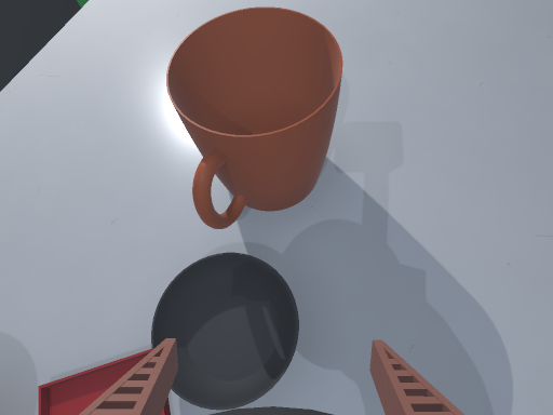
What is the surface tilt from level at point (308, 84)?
85°.
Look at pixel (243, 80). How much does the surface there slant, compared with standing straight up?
5°.
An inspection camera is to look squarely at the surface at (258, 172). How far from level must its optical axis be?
4°.
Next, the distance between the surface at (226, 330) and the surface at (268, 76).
18.0 centimeters.
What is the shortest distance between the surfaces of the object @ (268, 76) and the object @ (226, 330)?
1.5 centimeters.
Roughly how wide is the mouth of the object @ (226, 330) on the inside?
8.6 centimeters.
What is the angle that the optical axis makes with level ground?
64°.
